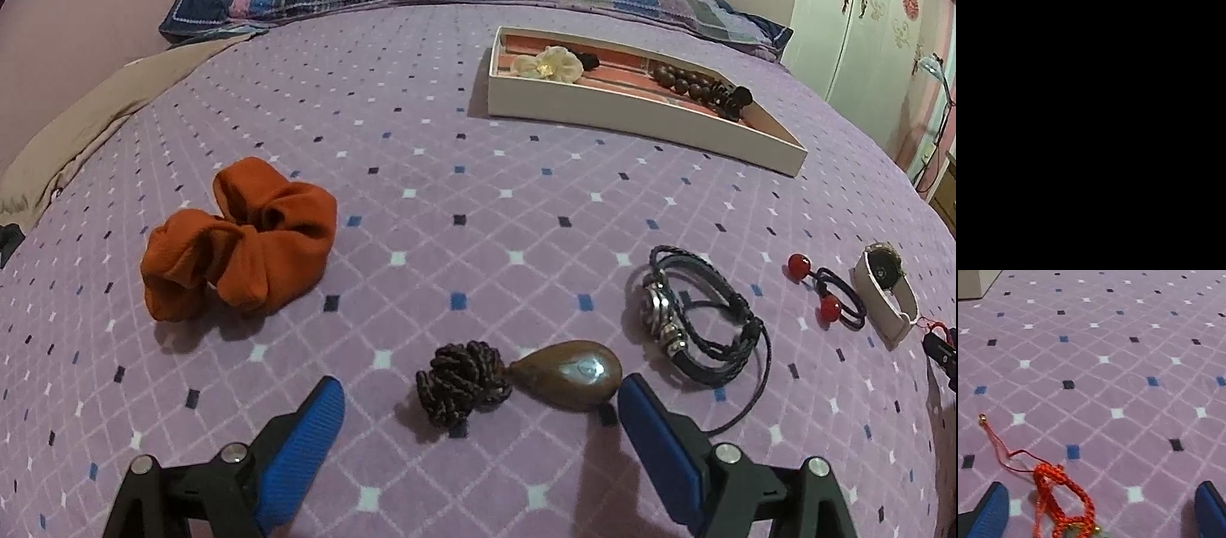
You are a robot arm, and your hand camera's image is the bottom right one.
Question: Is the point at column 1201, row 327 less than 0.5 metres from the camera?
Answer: yes

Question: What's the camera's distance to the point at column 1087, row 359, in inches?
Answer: Maybe 7.8 inches.

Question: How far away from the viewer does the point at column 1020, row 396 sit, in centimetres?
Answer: About 16.8 centimetres.

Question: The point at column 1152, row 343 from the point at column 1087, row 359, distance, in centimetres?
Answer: It's about 5.6 centimetres.

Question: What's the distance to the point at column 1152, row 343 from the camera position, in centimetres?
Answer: Depth: 21.9 centimetres.

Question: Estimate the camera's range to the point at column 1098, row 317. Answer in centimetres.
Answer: I'd say 24.4 centimetres.

